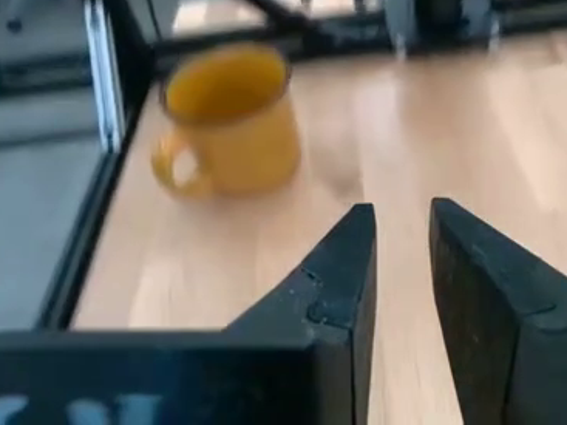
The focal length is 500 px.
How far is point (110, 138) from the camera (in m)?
0.542
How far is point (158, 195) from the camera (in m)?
0.482
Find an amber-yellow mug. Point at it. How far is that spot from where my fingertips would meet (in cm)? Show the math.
Where the fingertips would meet: pixel (400, 233), depth: about 10.9 cm
Amber-yellow mug: pixel (224, 93), depth: about 47.4 cm
Forward = object depth - fingertip depth = 47.4 - 10.9 = 36.5 cm
Right of the fingertips: about -13.1 cm
Down from the fingertips: about -7.0 cm
Straight-line distance = sqrt(forward^2 + right^2 + down^2) = sqrt(36.5^2 + (-13.1)^2 + (-7.0)^2) = 39.4 cm
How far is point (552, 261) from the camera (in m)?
0.382
